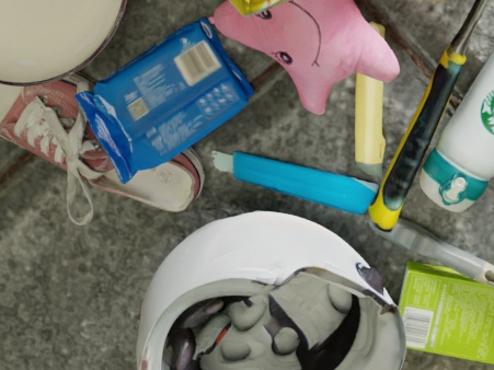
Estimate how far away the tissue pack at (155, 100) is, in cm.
91.0
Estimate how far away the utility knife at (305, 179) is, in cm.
97.8
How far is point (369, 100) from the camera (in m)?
0.95
